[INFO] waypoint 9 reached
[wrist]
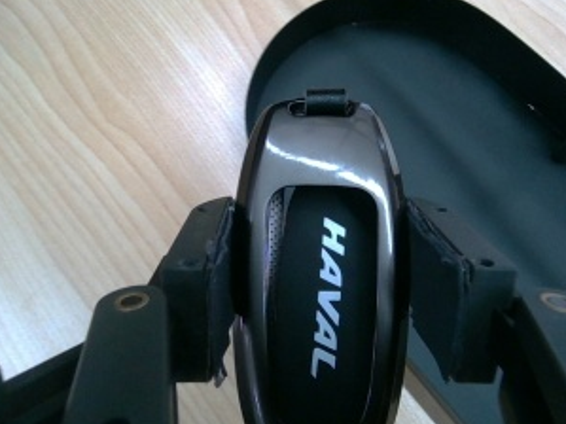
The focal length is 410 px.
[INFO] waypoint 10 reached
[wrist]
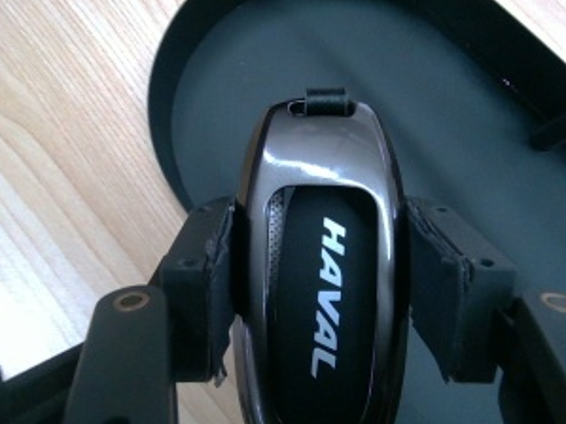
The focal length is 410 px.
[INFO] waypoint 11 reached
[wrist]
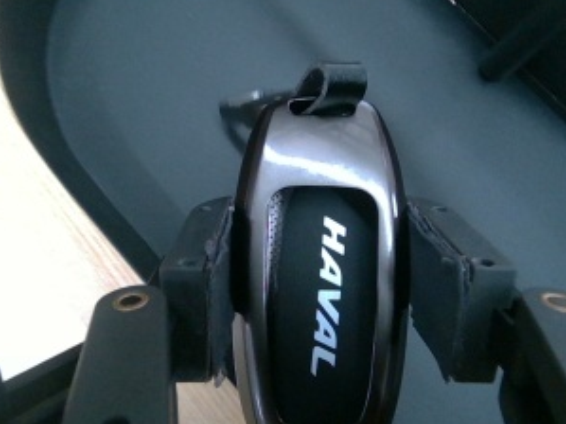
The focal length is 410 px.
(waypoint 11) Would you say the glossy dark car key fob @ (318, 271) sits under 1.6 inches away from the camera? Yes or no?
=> no
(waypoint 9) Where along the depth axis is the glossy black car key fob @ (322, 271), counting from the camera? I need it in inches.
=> 3.4
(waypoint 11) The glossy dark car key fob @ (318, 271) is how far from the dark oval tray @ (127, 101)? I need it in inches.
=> 4.4
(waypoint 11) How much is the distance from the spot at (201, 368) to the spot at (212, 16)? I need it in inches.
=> 5.4
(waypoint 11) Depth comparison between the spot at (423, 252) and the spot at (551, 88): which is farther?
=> spot at (551, 88)
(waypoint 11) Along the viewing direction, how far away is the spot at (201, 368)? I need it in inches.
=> 2.9
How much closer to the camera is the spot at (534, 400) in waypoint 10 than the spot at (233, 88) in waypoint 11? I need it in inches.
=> 3.8
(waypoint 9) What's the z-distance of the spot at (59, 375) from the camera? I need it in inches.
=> 2.5
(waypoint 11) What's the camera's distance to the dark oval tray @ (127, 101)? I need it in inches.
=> 6.2
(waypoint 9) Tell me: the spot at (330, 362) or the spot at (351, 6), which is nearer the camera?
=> spot at (330, 362)
